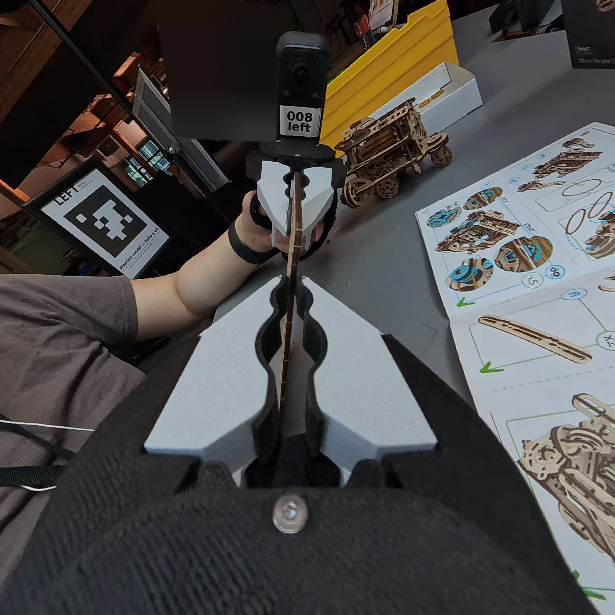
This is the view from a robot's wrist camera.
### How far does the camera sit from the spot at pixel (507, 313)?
about 178mm

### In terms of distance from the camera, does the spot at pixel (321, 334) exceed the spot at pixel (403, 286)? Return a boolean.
false

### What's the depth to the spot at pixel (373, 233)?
about 340mm

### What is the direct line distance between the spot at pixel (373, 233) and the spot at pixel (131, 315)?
about 371mm

